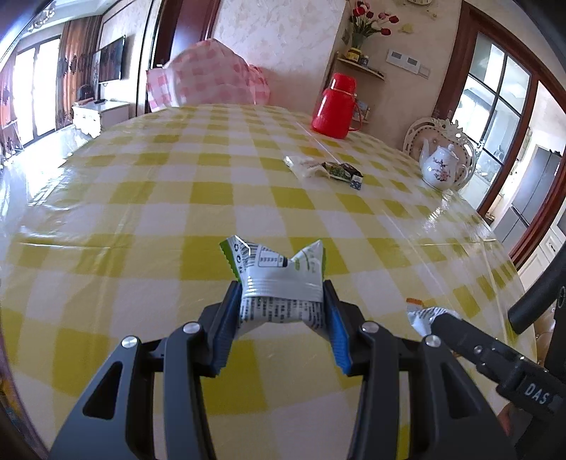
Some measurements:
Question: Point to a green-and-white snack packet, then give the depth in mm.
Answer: (279, 280), 98 millimetres

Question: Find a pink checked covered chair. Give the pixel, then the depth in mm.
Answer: (209, 78), 938 millimetres

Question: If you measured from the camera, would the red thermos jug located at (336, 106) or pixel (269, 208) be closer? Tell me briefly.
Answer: Pixel (269, 208) is nearer the lens.

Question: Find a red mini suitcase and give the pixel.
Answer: I can't spot any red mini suitcase.

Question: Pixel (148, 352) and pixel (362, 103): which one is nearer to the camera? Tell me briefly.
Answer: Pixel (148, 352).

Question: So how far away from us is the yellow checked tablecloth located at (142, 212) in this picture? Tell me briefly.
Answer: I'd estimate 216 millimetres.

